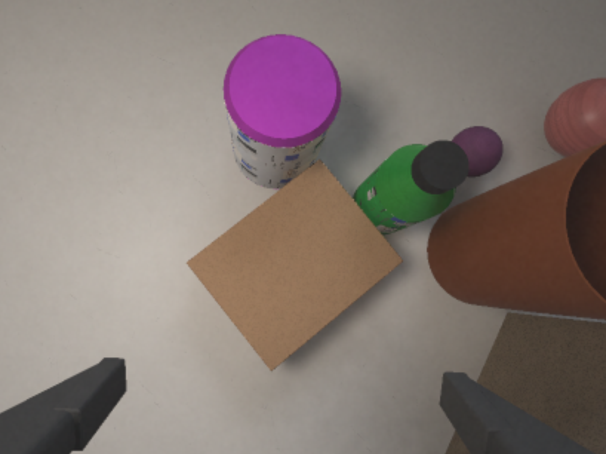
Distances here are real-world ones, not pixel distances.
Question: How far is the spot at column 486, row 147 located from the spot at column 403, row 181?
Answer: 11.6 cm

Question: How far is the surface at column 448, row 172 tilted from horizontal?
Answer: 0 deg

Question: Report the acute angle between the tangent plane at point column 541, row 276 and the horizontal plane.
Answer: 90 deg

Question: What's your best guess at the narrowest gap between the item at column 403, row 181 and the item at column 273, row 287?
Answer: 0.5 cm

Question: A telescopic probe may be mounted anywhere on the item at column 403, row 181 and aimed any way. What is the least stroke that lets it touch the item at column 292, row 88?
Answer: 4.4 cm

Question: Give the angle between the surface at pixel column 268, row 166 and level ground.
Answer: 90 deg

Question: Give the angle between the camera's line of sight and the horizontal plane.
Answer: 79 deg

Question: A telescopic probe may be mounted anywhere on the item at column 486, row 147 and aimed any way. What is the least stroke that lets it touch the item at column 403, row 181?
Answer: 4.0 cm

